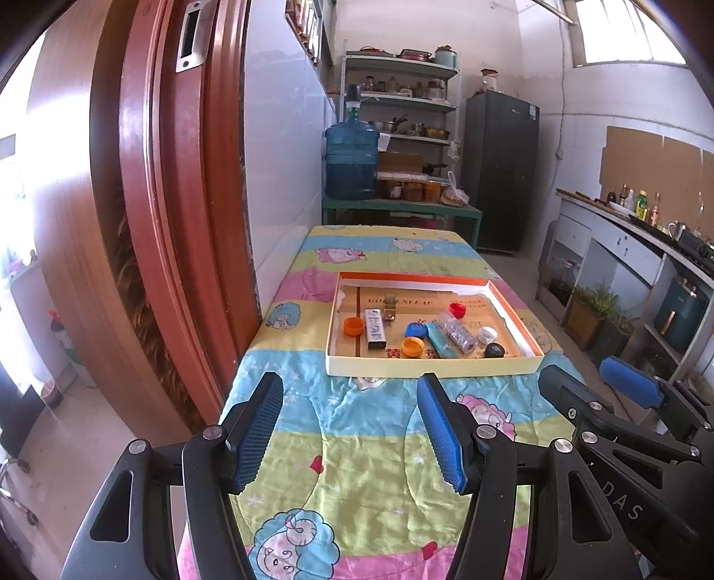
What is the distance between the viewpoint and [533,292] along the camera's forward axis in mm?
1658

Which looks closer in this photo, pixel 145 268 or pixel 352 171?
pixel 145 268

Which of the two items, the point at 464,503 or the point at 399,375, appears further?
the point at 399,375

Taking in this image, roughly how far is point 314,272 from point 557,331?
146.5cm

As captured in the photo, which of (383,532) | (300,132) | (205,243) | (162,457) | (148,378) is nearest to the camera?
(162,457)

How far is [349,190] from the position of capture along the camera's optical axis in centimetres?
126.4

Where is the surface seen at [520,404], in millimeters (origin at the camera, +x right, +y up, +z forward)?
(210, -124, 282)

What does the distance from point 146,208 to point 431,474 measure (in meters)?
0.42

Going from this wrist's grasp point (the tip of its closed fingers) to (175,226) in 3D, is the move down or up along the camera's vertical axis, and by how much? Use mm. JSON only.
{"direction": "up", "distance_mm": 126}

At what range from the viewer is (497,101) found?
1540 mm

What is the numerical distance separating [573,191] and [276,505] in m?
2.57

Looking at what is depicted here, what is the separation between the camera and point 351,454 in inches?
9.39

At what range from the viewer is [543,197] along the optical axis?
1.92 m

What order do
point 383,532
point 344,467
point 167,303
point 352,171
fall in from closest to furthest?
point 383,532
point 344,467
point 167,303
point 352,171

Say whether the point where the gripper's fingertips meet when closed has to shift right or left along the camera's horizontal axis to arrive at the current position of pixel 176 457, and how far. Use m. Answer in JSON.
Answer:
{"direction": "left", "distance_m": 0.056}

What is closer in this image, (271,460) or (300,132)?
(271,460)

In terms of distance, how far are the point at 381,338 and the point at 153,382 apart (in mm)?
441

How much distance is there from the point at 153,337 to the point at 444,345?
45.9 centimetres

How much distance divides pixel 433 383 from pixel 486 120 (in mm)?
2427

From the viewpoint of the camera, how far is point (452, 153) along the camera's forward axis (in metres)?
1.97

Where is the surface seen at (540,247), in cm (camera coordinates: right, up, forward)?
(171.6, 53.3, 204.3)

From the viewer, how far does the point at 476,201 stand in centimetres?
204.6

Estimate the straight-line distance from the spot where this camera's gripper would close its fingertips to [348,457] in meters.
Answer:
0.15

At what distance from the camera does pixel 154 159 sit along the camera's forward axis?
0.699 feet

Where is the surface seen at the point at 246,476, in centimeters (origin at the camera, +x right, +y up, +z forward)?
(-3.2, -5.2, 6.8)

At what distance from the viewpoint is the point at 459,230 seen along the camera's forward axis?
242.3 centimetres

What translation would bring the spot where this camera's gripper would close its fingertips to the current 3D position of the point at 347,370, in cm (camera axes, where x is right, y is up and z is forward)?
(-0.5, -4.2, 19.1)
